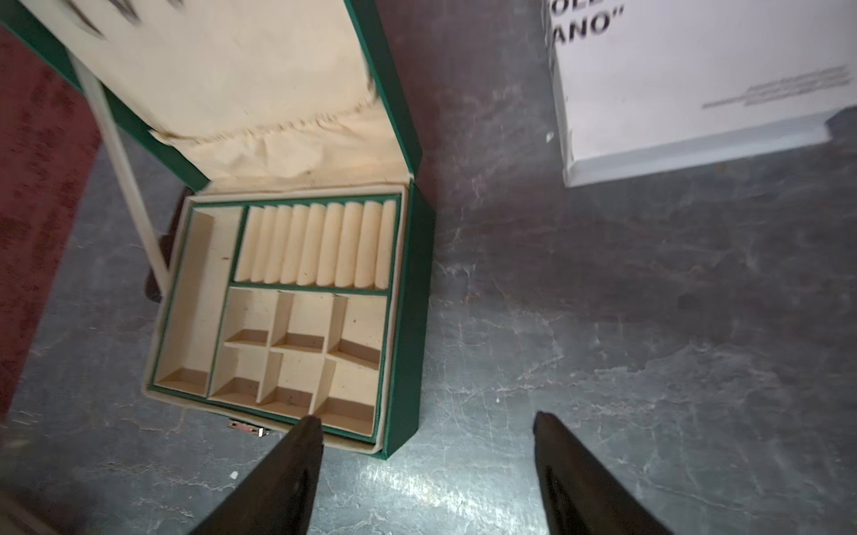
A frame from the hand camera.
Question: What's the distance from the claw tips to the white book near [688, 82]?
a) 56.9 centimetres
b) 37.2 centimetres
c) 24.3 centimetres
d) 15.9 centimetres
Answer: c

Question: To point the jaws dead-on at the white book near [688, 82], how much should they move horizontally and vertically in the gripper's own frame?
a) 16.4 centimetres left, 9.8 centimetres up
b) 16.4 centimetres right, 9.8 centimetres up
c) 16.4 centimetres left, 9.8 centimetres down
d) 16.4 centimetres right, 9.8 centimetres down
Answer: b

